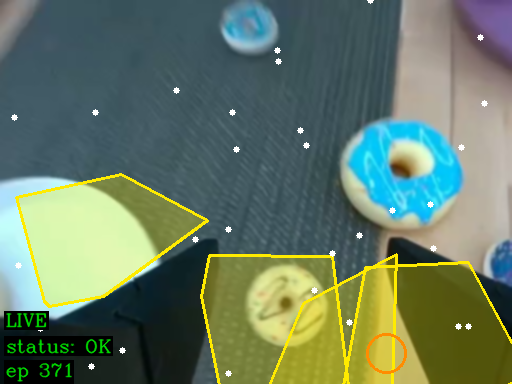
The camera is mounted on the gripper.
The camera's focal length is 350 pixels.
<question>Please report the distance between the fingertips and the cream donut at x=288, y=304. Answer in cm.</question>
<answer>10.9</answer>
